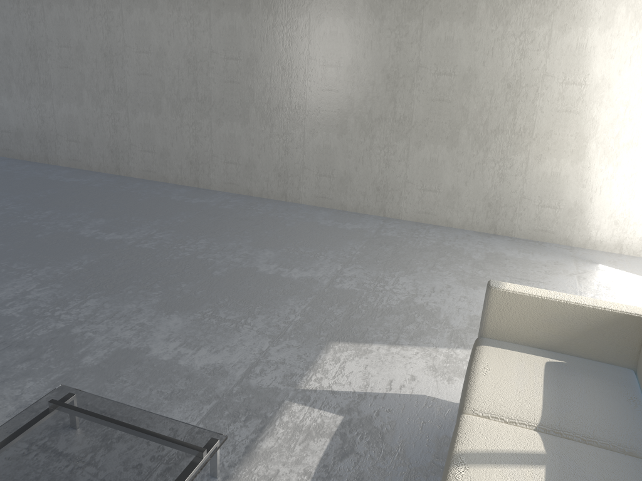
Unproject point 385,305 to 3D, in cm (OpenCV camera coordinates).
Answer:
(40, 40, 341)

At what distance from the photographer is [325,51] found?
16.2 ft

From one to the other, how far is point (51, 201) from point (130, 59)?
1684mm

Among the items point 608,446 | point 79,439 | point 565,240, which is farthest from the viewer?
point 565,240

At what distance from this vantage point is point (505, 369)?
2.08 meters

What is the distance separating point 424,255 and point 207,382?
2.25 meters

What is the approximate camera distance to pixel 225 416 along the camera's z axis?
2322 millimetres

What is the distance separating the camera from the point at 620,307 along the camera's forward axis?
2161 millimetres

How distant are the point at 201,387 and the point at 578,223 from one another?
350cm

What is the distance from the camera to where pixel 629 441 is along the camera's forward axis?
1738 mm

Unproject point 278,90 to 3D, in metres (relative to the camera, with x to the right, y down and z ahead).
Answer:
(-0.40, -1.40, 5.19)

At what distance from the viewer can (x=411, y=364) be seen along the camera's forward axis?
279cm

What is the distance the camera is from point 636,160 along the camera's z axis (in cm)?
433

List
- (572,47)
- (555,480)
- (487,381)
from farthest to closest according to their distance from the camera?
1. (572,47)
2. (487,381)
3. (555,480)

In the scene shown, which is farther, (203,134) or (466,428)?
(203,134)

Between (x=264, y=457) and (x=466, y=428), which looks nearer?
(x=466, y=428)

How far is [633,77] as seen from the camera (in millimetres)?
4177

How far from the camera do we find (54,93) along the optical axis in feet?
20.0

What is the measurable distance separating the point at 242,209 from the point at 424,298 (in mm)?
2231

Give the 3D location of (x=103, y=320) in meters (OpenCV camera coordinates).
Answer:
(-1.19, 0.44, 3.03)

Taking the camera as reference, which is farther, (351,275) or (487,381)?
(351,275)

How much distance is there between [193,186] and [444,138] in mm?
2642

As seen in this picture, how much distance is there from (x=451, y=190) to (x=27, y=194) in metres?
3.92
